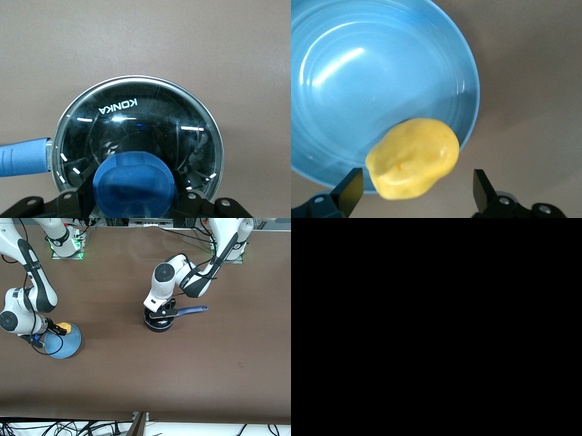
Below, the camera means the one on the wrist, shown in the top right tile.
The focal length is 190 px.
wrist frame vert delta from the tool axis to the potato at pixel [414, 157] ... Up 15 mm
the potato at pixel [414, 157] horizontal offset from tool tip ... Left 4 mm
